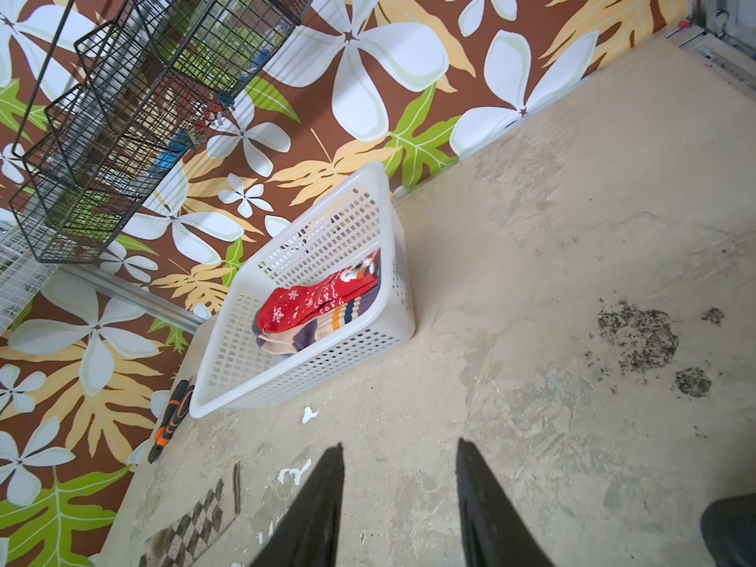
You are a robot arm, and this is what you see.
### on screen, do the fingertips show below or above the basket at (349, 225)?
The fingertips appear below the basket at (349, 225) in the picture.

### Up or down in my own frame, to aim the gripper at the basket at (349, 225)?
Shift down.

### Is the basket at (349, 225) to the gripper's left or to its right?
Left, judging by the image.

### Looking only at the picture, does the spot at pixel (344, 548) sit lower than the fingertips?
Yes.

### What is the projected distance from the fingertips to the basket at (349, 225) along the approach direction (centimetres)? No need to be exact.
Around 44 centimetres forward.

